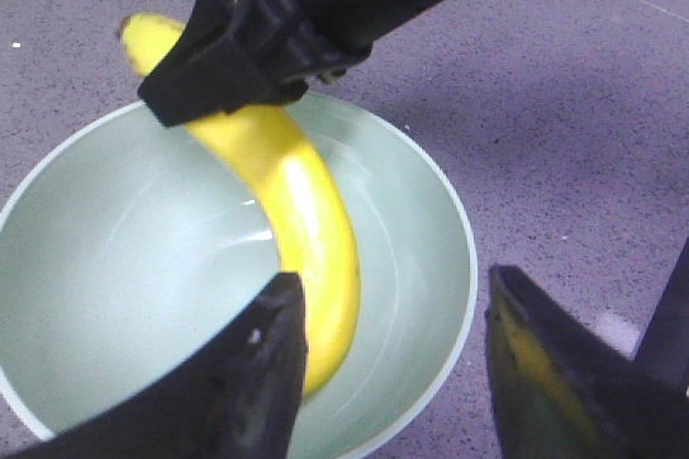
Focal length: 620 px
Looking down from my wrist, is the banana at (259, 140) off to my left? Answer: yes
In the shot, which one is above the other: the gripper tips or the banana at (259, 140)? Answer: the banana at (259, 140)
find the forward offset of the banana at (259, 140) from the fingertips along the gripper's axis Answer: about 166 mm
